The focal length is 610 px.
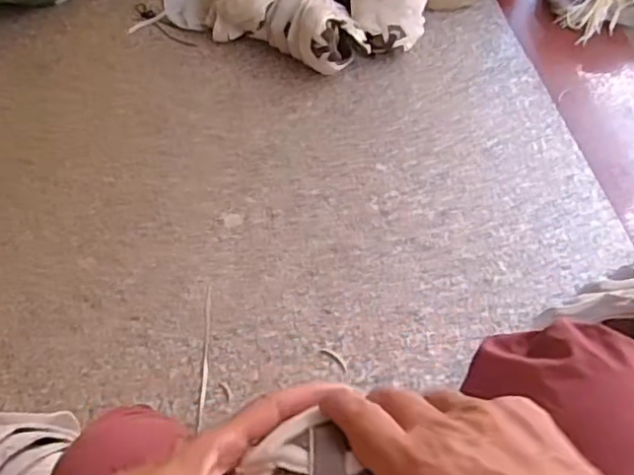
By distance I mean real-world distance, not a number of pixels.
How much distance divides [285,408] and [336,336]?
55.9cm

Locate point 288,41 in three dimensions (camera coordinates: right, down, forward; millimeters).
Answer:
(-58, -391, 1198)

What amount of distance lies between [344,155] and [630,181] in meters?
0.491

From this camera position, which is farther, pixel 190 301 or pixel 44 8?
pixel 44 8

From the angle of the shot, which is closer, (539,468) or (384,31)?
(539,468)

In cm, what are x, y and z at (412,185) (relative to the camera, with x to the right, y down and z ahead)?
(16.6, -9.1, 106.4)

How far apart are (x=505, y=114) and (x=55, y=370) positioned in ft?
2.958

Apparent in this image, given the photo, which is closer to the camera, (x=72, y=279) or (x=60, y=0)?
(x=72, y=279)

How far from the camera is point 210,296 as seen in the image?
0.960 metres

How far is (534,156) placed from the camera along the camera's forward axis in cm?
110.2

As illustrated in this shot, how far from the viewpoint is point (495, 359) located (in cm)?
43.4

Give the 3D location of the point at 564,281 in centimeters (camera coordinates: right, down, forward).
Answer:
(37.4, 6.6, 93.8)

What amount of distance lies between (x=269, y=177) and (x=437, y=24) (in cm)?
55.1

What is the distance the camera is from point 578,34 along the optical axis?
128.9 centimetres

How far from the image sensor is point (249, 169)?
1.106 m

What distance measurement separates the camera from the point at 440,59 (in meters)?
1.264

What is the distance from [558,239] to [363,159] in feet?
1.179

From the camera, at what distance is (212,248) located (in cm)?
101.3

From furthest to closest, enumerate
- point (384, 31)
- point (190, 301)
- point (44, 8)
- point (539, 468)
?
point (44, 8) → point (384, 31) → point (190, 301) → point (539, 468)

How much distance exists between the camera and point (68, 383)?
0.889m

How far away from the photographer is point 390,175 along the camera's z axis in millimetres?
1081

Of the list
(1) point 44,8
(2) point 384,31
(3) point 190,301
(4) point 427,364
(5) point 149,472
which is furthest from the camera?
(1) point 44,8

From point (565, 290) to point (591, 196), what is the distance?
0.204 metres
